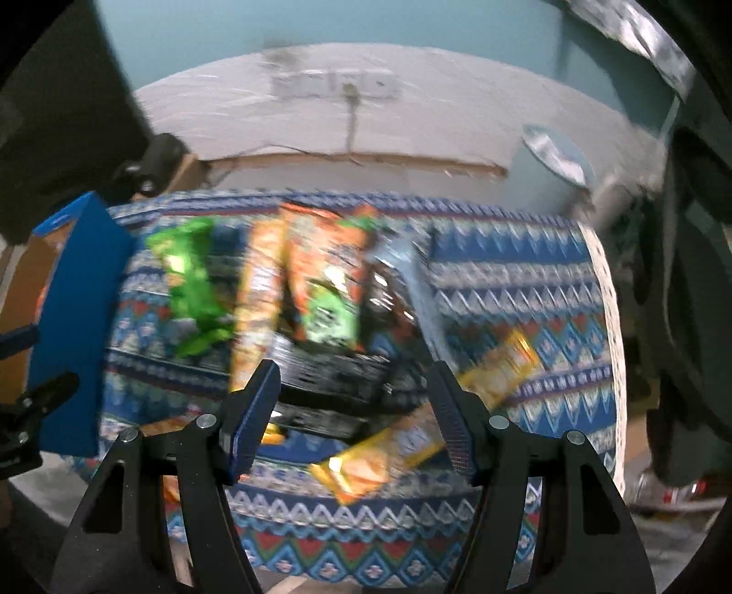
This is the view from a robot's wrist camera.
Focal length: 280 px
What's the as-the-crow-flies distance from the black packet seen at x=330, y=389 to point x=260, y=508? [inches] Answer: 5.4 inches
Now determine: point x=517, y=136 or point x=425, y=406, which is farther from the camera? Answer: point x=517, y=136
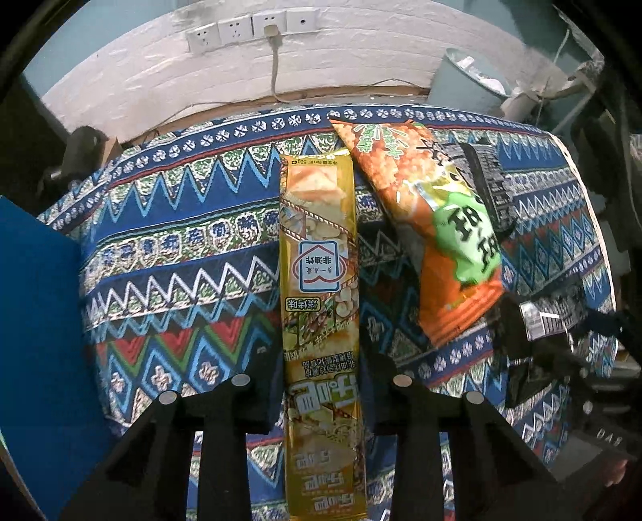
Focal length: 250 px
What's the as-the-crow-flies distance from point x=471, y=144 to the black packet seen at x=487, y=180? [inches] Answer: 1.4 inches
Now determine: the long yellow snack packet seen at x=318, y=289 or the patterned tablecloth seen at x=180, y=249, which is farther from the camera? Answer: the patterned tablecloth
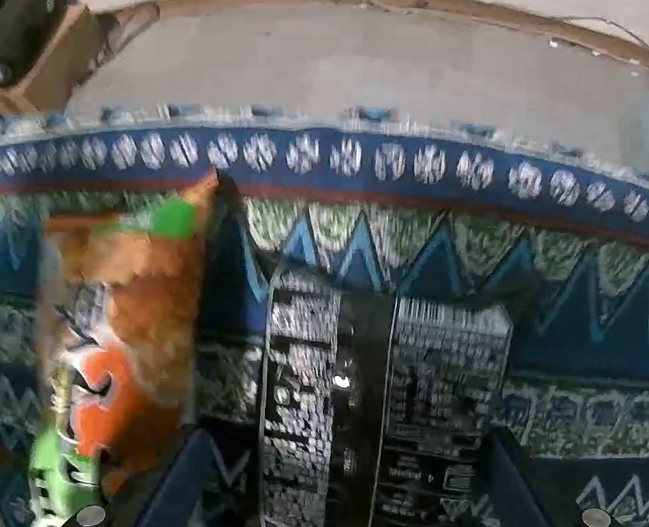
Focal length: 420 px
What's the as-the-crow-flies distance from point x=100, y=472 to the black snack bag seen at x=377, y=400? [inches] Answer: 2.9 inches
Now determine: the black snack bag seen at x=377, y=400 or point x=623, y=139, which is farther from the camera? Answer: point x=623, y=139
